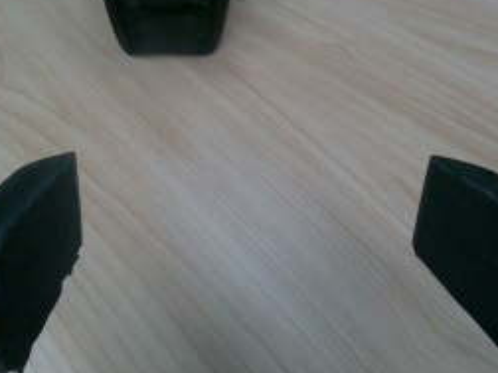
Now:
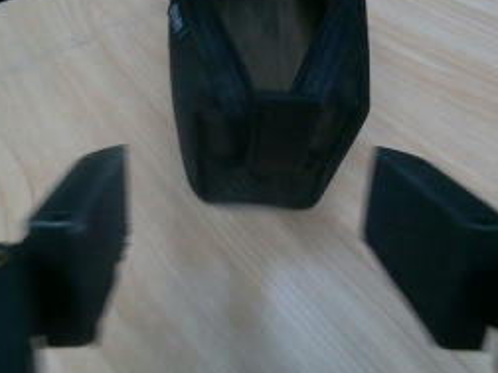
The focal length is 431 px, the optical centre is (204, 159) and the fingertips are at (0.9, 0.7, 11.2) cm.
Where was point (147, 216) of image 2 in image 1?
[86, 65]
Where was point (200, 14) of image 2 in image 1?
out of view
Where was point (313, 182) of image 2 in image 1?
[207, 29]
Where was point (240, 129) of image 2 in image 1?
out of view
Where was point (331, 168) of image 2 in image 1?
[218, 17]
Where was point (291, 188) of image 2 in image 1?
[191, 36]
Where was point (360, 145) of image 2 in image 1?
[254, 15]
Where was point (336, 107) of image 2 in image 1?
out of view
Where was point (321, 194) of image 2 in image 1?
[216, 43]
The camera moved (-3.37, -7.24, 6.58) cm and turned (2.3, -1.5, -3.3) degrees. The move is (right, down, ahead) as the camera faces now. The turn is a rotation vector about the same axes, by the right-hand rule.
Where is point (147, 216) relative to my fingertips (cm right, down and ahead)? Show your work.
In image 1: (86, 65)
Lens distortion: small
Without the rotation = (86, 65) rotated by (-2.3, 1.5, 3.3) degrees = (104, 77)
Parallax in y = 77 - 216 = -139 px
Pixels from centre = 77 - 159 = -82 px
Depth = (focal length * move down - pixels from centre * move ahead) / parallax = (431 * (-7.24) - (-82) * 6.58) / (-139) = (-3120.44 - (-539.56)) / (-139) = -2580.88 / (-139) = 18.6 cm
Right of the camera = (x - centre x) * depth / focal length = (147 - 204) * 18.6 / 431 = -2.5 cm
Down from the camera = (y - centre y) * depth / focal length = (216 - 159) * 18.6 / 431 = 2.5 cm
From the fingertips = (right, down, depth) - fingertips = (-2.5, 2.5, 18.6) - (0.9, 0.7, 11.2) = (-3.4, 1.8, 7.4) cm
Would the fingertips close on that exact spot? no
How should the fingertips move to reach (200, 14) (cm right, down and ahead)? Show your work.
In image 1: out of view, so can't triangulate
Estimated depth ~ 15.3 cm
Right of the camera = (x - centre x) * depth / focal length = (200 - 204) * 15.3 / 431 = -0.1 cm
Down from the camera = (y - centre y) * depth / focal length = (14 - 159) * 15.3 / 431 = -5.1 cm
From the fingertips = (right, down, depth) - fingertips = (-0.1, -5.1, 15.3) - (0.9, 0.7, 11.2) = (-1.0, -5.8, 4.1) cm
Would the fingertips close on that exact spot? no
